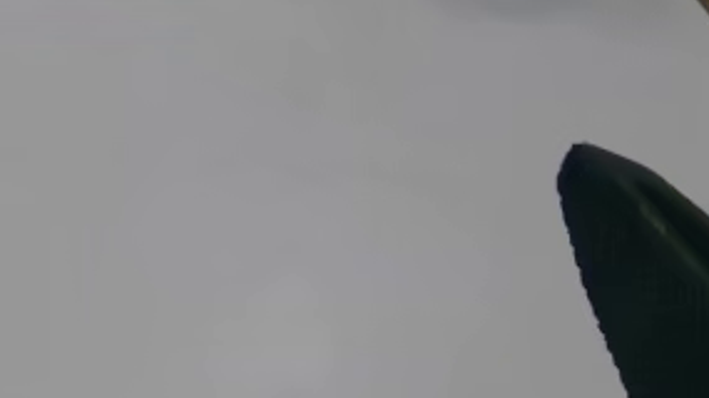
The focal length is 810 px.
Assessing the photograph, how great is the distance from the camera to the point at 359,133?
1.202 ft

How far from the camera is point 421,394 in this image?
10.81 inches

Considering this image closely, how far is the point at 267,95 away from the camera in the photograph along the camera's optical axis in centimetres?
37.0

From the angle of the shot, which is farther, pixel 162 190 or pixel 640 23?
pixel 640 23

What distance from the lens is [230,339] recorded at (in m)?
0.270

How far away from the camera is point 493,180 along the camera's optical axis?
1.187 feet

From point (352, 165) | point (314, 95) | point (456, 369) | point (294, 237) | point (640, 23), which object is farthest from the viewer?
point (640, 23)

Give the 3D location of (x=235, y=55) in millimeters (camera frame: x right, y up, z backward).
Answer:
(-58, 69, -388)

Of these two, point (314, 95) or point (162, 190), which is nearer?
point (162, 190)

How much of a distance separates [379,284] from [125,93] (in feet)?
0.469

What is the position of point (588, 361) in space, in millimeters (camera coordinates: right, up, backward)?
(79, -57, -301)

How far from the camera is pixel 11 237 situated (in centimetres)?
27.7

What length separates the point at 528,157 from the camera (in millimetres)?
379

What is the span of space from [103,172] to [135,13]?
0.120 metres

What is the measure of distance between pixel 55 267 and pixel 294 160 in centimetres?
11.3

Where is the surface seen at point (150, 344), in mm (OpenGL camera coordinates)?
(-68, -48, -261)

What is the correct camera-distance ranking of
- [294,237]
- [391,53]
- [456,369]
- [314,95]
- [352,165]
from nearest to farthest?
[456,369] → [294,237] → [352,165] → [314,95] → [391,53]

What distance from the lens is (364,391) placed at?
27.0 centimetres

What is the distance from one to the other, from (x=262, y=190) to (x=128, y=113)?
0.071 m

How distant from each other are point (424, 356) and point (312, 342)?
0.039 m

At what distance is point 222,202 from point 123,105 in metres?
0.071

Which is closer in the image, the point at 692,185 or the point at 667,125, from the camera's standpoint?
the point at 692,185

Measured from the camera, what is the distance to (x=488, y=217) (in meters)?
0.344
